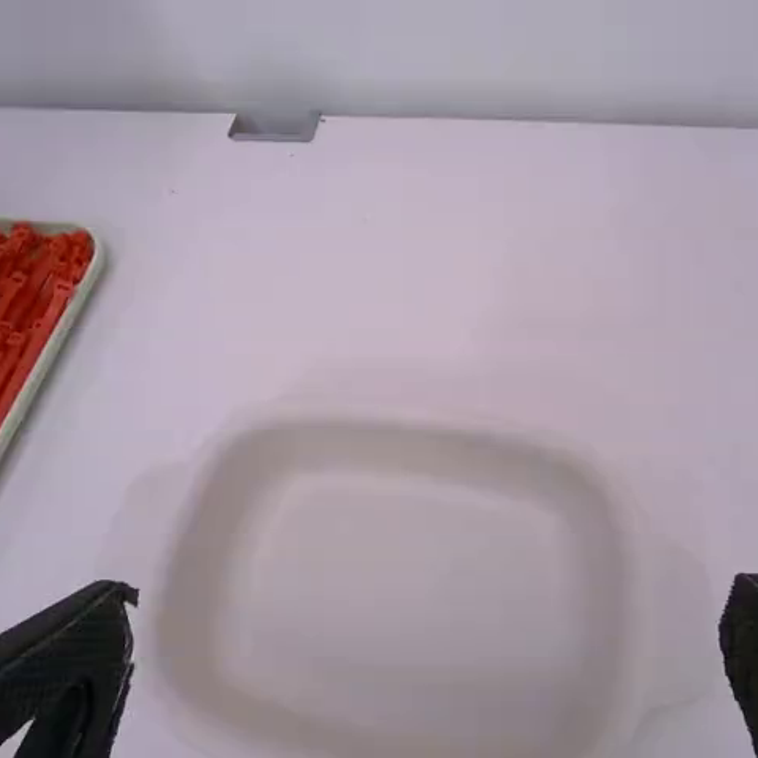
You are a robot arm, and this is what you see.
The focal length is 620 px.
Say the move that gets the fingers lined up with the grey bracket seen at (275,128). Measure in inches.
left: 4.6in / up: 1.8in
